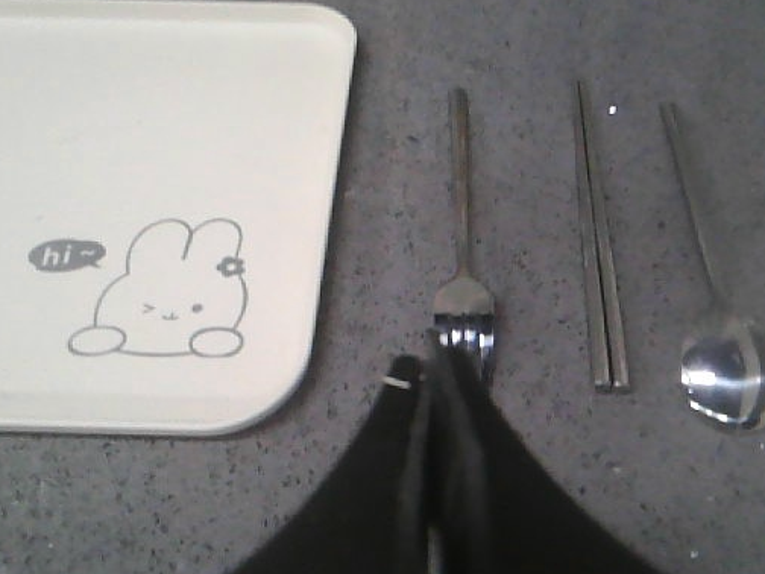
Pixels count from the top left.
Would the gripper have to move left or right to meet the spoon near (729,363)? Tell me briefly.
Right, as far as I can tell.
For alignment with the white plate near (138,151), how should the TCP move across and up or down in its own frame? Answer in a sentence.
The sideways and vertical offset from the gripper's axis to the white plate near (138,151) is 14.2 cm to the left and 3.3 cm down.
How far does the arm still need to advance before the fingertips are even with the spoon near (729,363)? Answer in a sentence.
That'd be 15.3 cm.
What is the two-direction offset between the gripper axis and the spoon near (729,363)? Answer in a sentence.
To center the spoon near (729,363) on the tool axis, the gripper moves 11.5 cm to the right and 8.8 cm down.
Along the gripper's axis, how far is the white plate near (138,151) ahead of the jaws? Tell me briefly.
25.5 cm more.
